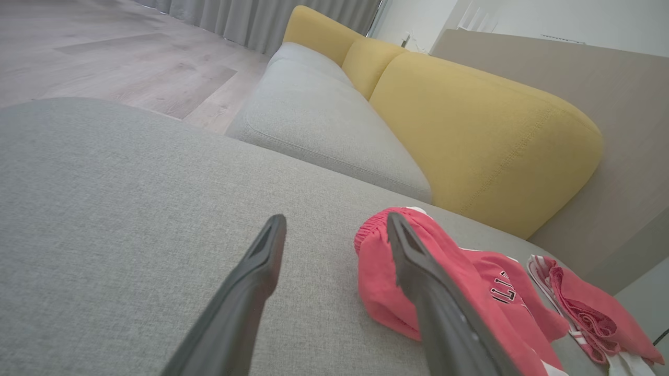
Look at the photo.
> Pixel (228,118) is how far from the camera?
1331 mm
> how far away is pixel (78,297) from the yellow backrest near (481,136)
797 mm
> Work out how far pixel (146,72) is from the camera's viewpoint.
1359 mm
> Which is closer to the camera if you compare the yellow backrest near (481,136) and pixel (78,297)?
pixel (78,297)
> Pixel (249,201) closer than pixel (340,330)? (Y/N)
N
